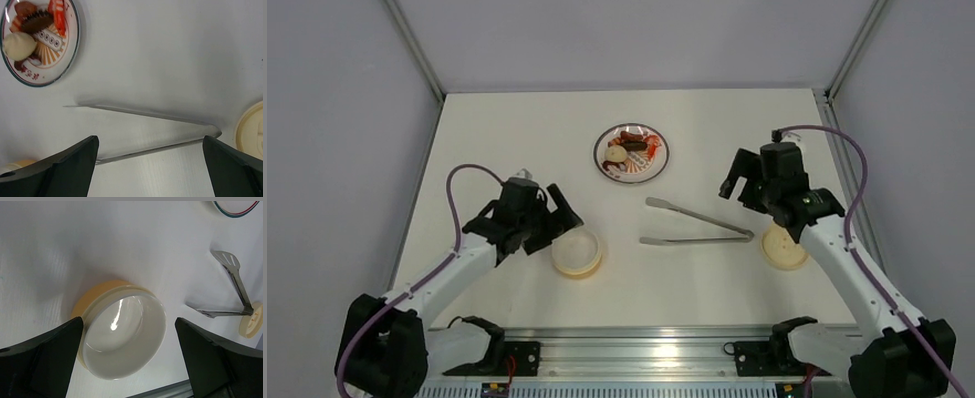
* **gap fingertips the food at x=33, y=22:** 35.2cm
